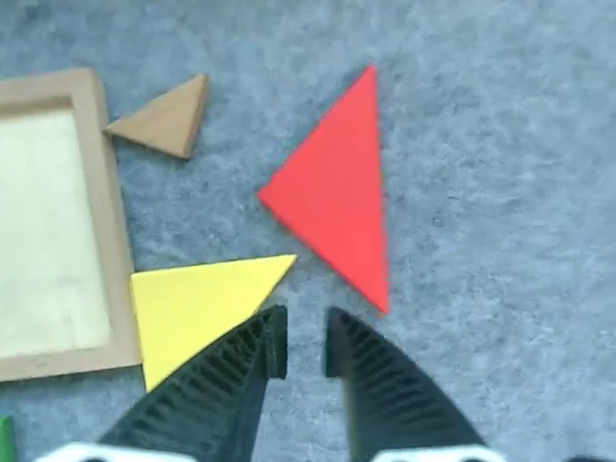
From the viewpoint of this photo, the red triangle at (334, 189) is 170 mm away.
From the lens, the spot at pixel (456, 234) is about 174 mm away.
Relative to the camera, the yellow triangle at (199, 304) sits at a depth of 177 mm.
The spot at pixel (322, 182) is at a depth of 170 mm.
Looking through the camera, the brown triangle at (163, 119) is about 175 mm away.
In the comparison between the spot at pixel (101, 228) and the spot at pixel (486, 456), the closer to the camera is the spot at pixel (486, 456).
